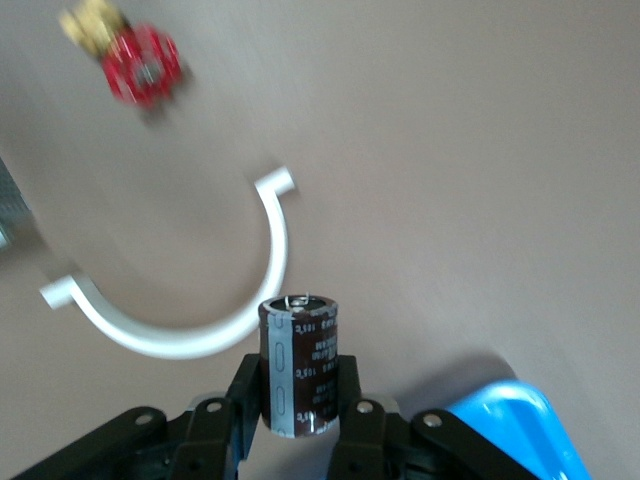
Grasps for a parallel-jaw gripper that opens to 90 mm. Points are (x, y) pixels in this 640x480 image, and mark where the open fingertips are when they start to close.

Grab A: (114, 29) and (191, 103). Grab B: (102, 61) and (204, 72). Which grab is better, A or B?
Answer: A

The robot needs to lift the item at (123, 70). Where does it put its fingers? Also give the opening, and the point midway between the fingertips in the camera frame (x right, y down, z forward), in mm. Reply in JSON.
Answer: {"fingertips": [[106, 93], [192, 45]], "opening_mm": 67, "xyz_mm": [-118, -118, 260]}

